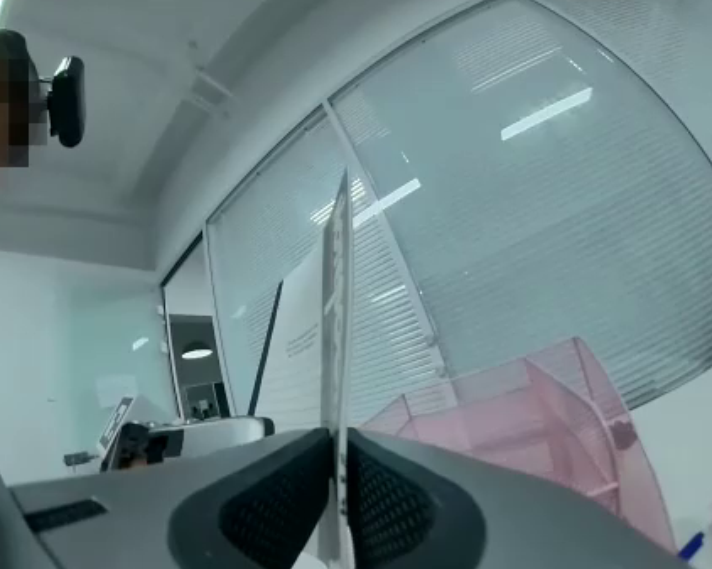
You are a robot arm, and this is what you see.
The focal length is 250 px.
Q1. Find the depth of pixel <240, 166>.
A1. Roughly 141.1 cm from the viewpoint.

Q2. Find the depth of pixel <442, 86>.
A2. Roughly 82.7 cm from the viewpoint.

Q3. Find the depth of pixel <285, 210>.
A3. Roughly 115.7 cm from the viewpoint.

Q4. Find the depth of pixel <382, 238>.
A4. Roughly 87.3 cm from the viewpoint.

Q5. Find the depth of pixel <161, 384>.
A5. Roughly 157.6 cm from the viewpoint.

